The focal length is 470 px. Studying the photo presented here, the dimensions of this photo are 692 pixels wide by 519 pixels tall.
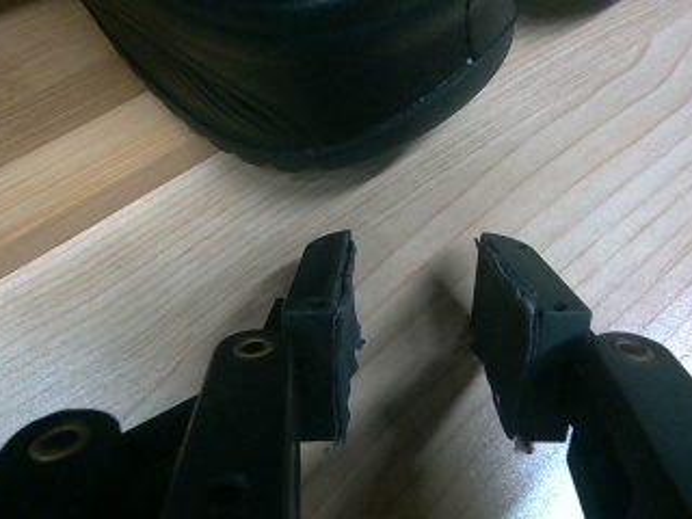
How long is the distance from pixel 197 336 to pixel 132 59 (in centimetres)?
7.0

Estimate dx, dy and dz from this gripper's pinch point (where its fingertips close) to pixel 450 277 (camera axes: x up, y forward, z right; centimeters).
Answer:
(0.3, 0.1, 1.0)

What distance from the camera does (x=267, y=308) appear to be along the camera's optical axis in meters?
0.112

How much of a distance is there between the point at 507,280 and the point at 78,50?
5.32 inches

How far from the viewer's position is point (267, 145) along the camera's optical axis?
100 mm

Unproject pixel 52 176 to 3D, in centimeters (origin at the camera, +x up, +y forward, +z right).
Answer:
(2.0, 11.7, -7.1)

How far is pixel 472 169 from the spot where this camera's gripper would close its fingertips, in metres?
0.038

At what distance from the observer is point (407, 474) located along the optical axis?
0.097 metres

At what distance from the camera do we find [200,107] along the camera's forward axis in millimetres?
104

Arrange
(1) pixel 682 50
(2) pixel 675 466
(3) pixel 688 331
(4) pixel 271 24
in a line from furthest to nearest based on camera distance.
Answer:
1. (1) pixel 682 50
2. (3) pixel 688 331
3. (4) pixel 271 24
4. (2) pixel 675 466

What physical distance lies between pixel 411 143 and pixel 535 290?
6.8 centimetres

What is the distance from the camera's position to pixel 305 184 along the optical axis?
12.5cm

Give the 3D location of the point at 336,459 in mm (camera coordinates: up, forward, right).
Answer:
(-42, 99, -2)

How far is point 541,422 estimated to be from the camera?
0.075 m

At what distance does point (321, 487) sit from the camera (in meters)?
0.097

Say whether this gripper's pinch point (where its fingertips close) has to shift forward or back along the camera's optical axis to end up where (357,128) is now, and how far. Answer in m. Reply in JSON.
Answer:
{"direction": "back", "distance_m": 0.020}

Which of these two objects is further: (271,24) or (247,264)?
(247,264)

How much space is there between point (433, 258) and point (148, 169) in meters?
0.075

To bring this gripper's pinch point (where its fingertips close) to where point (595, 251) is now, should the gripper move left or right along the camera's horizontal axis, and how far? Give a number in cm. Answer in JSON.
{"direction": "right", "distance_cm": 4.7}

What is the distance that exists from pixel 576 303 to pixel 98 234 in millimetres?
111

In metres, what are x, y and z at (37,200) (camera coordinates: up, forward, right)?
(0.014, 0.115, -0.073)

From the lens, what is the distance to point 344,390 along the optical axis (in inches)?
3.21

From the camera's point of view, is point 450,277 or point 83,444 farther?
point 450,277

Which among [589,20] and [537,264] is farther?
[589,20]

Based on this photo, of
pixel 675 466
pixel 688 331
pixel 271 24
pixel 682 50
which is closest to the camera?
pixel 675 466

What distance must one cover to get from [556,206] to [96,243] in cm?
11.8

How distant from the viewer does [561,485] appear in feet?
0.311
